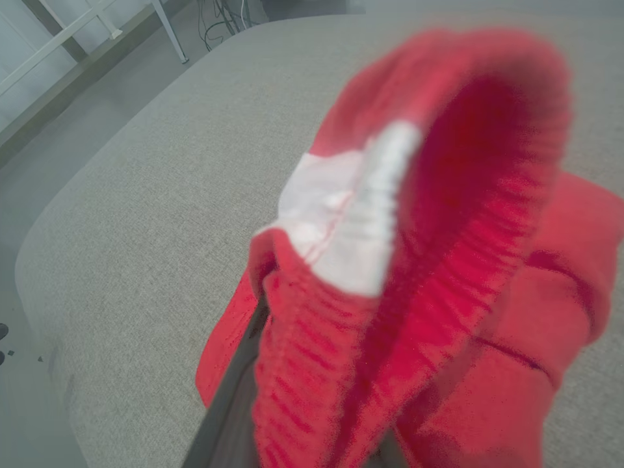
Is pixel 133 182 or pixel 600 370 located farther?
pixel 133 182

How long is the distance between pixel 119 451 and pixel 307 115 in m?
0.29

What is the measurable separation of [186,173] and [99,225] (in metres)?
0.11

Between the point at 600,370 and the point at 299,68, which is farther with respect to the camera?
the point at 299,68

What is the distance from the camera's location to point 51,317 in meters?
0.28

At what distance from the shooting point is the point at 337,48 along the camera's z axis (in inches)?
13.82

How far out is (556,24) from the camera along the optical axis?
0.883 feet

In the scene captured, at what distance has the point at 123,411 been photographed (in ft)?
0.64

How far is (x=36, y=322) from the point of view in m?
0.29

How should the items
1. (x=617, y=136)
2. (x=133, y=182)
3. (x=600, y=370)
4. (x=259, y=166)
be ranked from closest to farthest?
(x=600, y=370) < (x=617, y=136) < (x=259, y=166) < (x=133, y=182)

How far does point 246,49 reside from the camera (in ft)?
1.47

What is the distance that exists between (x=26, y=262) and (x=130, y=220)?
0.18 meters

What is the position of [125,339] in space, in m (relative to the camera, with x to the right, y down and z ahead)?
(-0.137, 0.077, 0.221)

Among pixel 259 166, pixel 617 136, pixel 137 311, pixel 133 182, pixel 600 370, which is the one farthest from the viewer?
pixel 133 182

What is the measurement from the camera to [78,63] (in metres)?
1.61

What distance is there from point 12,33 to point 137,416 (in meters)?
2.02

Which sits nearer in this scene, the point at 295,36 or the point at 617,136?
the point at 617,136

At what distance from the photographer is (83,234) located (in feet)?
1.05

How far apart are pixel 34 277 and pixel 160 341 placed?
0.24 meters

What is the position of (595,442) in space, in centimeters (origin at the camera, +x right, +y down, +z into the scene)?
(10.2, 7.5, 11.0)

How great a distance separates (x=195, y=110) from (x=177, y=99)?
71mm

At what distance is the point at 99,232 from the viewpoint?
12.17 inches

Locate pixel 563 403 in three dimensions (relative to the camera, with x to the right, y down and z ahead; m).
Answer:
(0.096, 0.065, 0.119)
